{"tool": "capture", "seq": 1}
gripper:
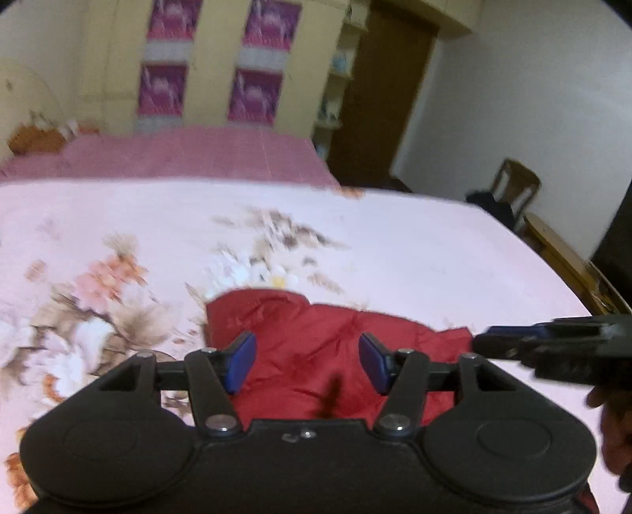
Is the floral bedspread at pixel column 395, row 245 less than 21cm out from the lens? no
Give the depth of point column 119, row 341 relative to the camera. 23.0cm
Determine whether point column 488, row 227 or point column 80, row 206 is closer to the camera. point column 80, row 206
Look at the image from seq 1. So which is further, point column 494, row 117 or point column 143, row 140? point column 494, row 117
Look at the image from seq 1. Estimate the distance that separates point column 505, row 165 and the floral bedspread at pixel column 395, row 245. 191.4cm
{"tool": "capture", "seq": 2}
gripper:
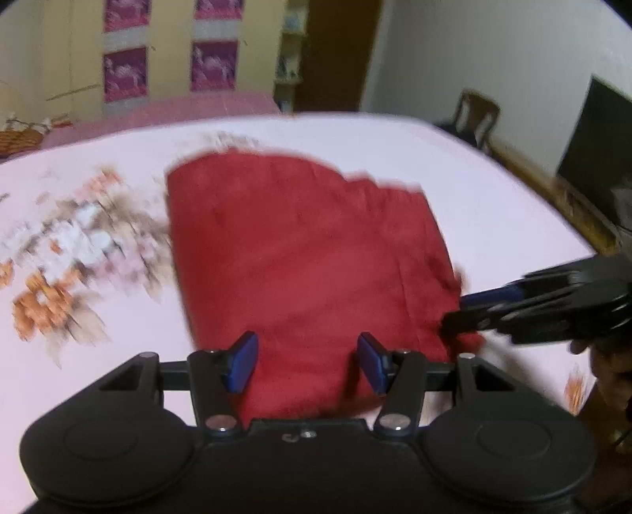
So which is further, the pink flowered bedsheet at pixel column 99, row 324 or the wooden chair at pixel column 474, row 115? the wooden chair
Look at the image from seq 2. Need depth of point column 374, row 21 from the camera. 213.4cm
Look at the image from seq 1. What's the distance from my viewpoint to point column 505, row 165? 170.3cm
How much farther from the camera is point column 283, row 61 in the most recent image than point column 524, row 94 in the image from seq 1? 81.1cm
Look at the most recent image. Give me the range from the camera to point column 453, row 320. 18.9cm
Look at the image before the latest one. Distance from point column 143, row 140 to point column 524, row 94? 263.0cm
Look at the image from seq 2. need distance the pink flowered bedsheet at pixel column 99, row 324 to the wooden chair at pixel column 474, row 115 234.7cm
